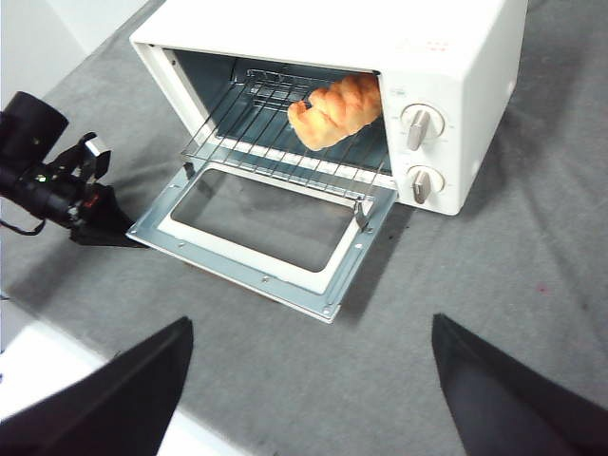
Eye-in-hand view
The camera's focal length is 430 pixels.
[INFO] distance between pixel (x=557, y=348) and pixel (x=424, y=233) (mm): 166
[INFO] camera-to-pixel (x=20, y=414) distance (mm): 75
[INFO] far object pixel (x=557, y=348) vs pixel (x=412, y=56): pixel (x=557, y=348)
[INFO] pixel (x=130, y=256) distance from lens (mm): 562
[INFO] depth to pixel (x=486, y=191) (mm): 482
